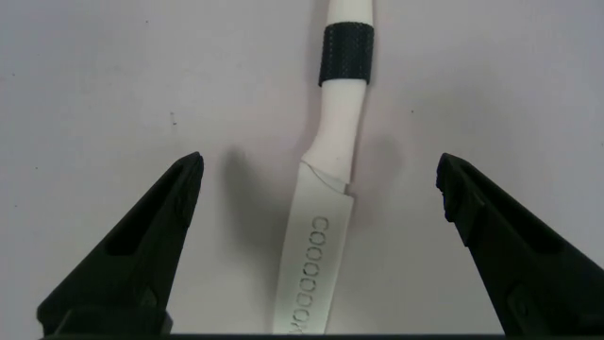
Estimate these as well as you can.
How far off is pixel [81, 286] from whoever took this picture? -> The distance from the camera to pixel [81, 286] comes out to 64 mm.
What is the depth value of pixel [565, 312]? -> Looking through the camera, pixel [565, 312] is about 61 mm away.
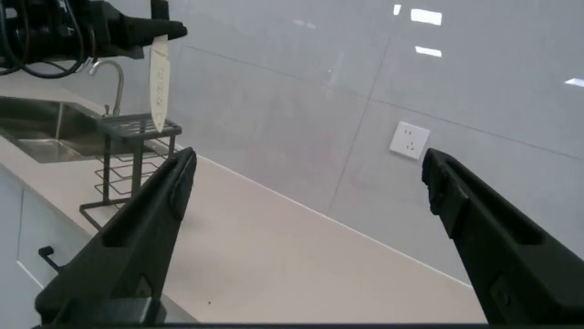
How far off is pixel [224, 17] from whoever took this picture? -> The distance from the camera to pixel [224, 17] comes out to 1013 mm.
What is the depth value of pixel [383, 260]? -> Looking through the camera, pixel [383, 260] is about 724 mm away.
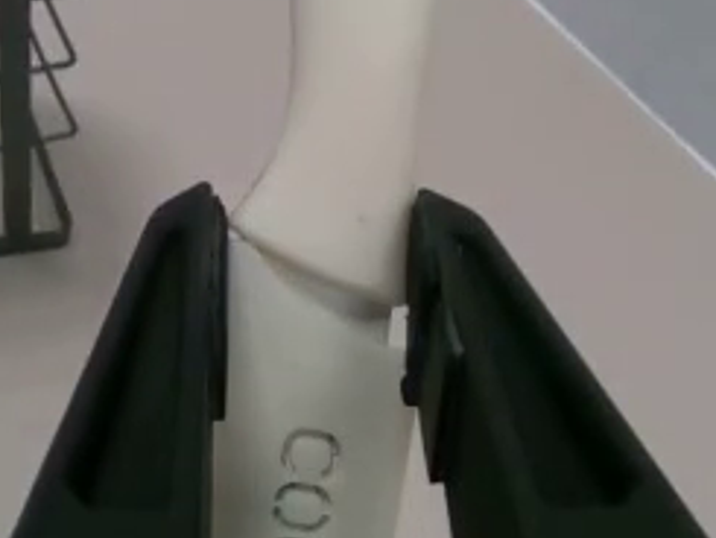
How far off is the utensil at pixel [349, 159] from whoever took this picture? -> The distance from the camera to the utensil at pixel [349, 159] comes out to 112 mm.
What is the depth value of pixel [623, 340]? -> Looking through the camera, pixel [623, 340] is about 447 mm away.
